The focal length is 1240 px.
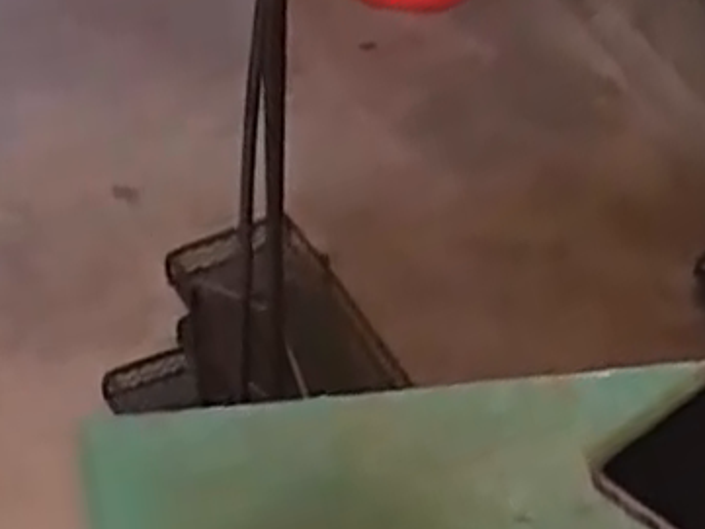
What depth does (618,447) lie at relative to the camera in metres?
0.661

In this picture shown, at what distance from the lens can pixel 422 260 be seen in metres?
1.796

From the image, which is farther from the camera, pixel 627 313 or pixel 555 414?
pixel 627 313

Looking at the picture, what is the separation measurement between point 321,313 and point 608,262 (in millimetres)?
670

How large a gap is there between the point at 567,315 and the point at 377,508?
4.246 ft

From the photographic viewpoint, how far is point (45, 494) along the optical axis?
134.9cm

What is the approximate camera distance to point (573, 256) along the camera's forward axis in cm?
193.8

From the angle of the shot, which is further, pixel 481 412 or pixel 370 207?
pixel 370 207

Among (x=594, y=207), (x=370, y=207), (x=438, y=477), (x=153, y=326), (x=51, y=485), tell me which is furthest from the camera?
(x=594, y=207)

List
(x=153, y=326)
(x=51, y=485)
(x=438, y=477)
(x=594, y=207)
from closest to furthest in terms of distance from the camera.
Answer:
1. (x=438, y=477)
2. (x=51, y=485)
3. (x=153, y=326)
4. (x=594, y=207)

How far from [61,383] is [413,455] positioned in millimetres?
982

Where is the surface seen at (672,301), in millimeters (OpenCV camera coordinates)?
(476, 56, 1931)

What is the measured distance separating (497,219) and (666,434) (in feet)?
4.142

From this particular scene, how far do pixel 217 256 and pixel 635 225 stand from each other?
0.876 meters

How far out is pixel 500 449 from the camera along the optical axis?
63.2 cm

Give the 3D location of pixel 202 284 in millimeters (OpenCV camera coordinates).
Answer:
(-158, 21, 1295)

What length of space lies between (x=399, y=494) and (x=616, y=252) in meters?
1.425

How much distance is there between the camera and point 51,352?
60.67 inches

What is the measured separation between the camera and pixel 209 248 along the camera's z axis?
1372 millimetres

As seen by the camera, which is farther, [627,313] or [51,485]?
[627,313]

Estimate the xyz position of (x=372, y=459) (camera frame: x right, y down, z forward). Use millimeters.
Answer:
(9, 96, 615)

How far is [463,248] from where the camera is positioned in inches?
72.06

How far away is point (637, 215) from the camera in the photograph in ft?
6.692
